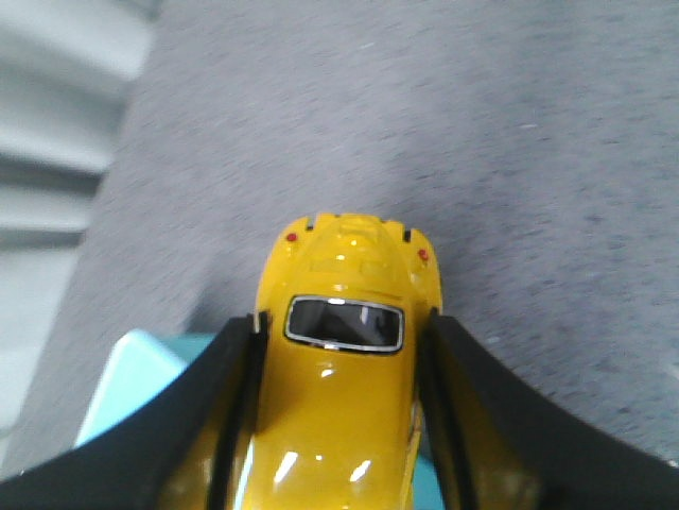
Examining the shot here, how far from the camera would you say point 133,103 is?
0.455m

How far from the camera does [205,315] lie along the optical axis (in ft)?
1.296

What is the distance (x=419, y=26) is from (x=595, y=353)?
0.221 metres

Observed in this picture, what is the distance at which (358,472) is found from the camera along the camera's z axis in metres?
0.104

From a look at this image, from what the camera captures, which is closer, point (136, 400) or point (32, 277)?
point (136, 400)

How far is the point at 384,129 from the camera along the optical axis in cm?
34.2

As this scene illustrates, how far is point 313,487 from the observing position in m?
0.104

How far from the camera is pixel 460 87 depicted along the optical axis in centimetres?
32.1

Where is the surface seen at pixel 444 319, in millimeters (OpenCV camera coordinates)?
(23, 19, 116)

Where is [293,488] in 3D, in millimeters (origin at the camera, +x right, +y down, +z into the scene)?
(-9, 51, 105)

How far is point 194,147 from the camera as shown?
0.415m

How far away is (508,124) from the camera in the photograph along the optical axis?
1.001 ft

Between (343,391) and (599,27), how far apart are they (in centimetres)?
27.2

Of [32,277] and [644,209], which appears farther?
[32,277]

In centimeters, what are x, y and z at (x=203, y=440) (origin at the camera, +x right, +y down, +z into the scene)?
(-2.0, 3.0, 7.6)

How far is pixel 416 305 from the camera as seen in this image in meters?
0.120

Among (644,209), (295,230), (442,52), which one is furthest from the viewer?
(442,52)

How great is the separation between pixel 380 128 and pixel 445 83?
0.161ft

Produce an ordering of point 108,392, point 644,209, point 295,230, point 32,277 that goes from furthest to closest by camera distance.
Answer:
point 32,277, point 108,392, point 644,209, point 295,230

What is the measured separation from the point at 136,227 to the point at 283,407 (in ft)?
1.202

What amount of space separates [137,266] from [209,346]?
358 millimetres

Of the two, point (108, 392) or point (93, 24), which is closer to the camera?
point (108, 392)
